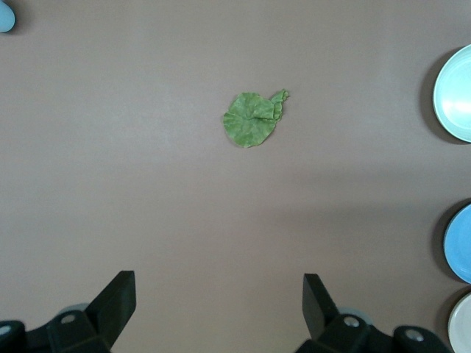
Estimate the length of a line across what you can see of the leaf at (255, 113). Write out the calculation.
Real size ~ 9.9 cm
Opposite edges: (235, 100), (275, 126)
Size in the image = sqrt((275 - 235)**2 + (126 - 100)**2) = 48 px
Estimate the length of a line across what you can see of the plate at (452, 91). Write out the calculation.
Real size ~ 15.1 cm
Opposite edges: (451, 56), (451, 134)
Size in the image = 134 - 56 = 78 px
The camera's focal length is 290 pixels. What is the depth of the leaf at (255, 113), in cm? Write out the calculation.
Distance from the camera = focal length * real size / size in the image = 290 * 9.9 / 48 = 59.8 cm
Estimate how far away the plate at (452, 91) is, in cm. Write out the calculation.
Distance from the camera = focal length * real size / size in the image = 290 * 15.1 / 78 = 56.1 cm
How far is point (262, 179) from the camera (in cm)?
61.8
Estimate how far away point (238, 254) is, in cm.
63.8
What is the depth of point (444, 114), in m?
0.580
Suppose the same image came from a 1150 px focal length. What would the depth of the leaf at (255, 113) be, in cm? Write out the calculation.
Distance from the camera = focal length * real size / size in the image = 1150 * 9.9 / 48 = 237.2 cm
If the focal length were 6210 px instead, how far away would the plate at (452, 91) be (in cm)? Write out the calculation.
Distance from the camera = focal length * real size / size in the image = 6210 * 15.1 / 78 = 1202.2 cm
